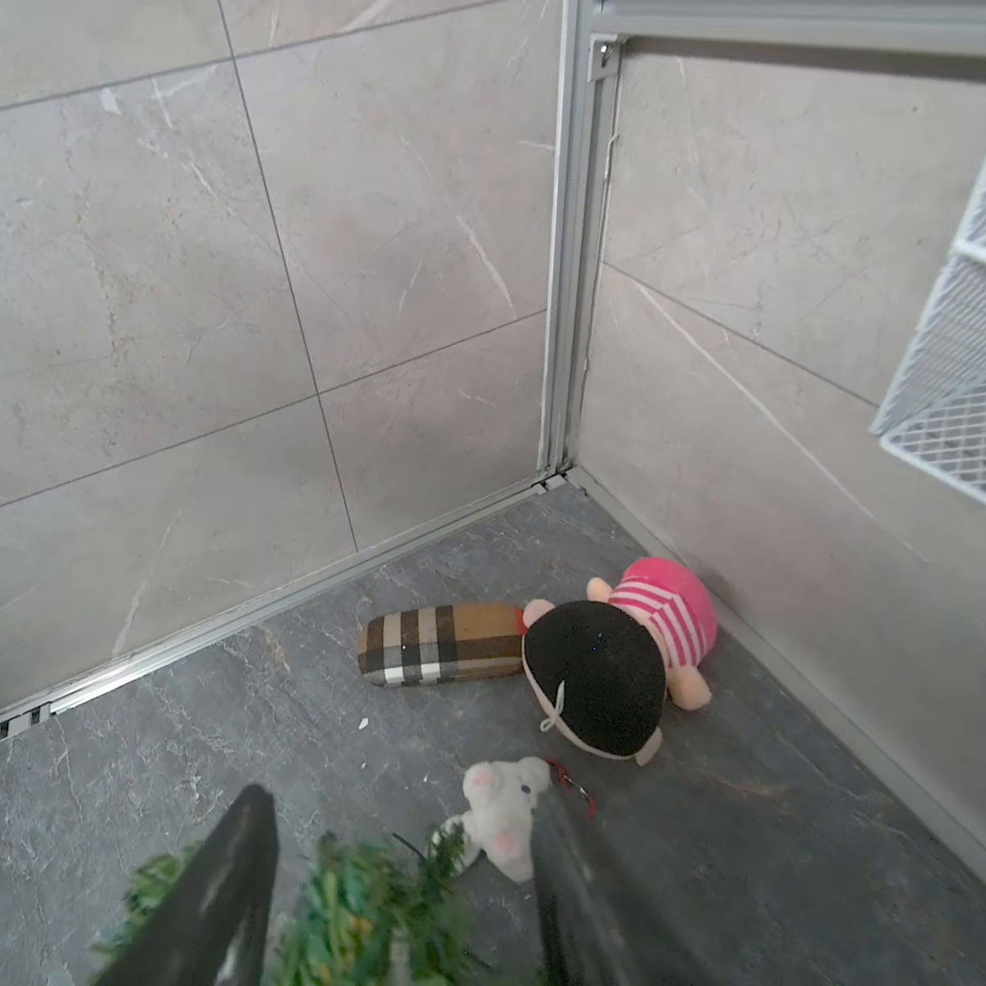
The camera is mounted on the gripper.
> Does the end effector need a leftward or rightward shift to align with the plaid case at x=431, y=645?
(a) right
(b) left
a
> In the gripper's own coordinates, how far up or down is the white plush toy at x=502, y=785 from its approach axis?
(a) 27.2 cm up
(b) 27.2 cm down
b
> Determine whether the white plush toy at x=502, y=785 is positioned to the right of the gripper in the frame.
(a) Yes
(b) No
a
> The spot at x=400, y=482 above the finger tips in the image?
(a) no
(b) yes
b
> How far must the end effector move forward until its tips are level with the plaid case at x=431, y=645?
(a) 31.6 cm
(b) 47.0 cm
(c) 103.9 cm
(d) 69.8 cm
a
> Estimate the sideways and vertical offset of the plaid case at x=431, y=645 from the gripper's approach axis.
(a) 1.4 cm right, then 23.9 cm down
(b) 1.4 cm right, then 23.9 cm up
a
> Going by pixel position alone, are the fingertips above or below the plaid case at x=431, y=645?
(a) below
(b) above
a
